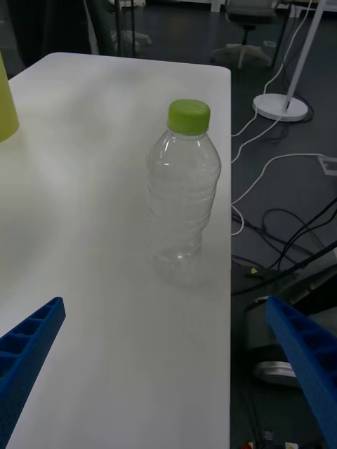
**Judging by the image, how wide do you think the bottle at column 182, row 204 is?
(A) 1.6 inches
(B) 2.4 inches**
B

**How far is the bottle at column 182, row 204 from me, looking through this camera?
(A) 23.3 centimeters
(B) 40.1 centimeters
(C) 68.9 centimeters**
A

